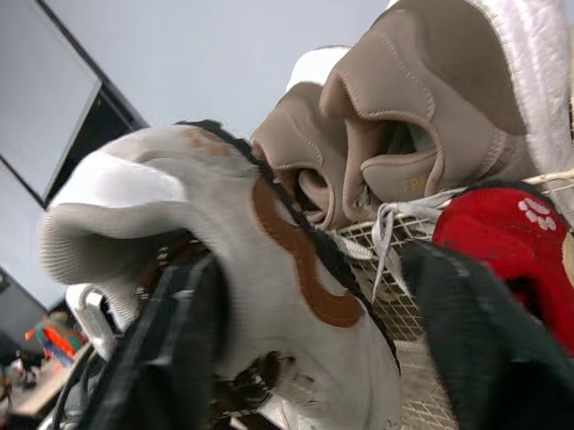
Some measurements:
**Has the red shoe at pixel (501,246) got more than 6 centimetres of space between it and the camera?
[A] Yes
[B] No**
[A] Yes

**Find the real distance, not the image one, between the red shoe at pixel (501,246) and the spot at (376,99).
[A] 15.0 centimetres
[B] 8.3 centimetres**
[B] 8.3 centimetres

**Which of the spot at (376,99) and the spot at (499,286) is at the front, depth-wise?
[A] the spot at (376,99)
[B] the spot at (499,286)**
[B] the spot at (499,286)

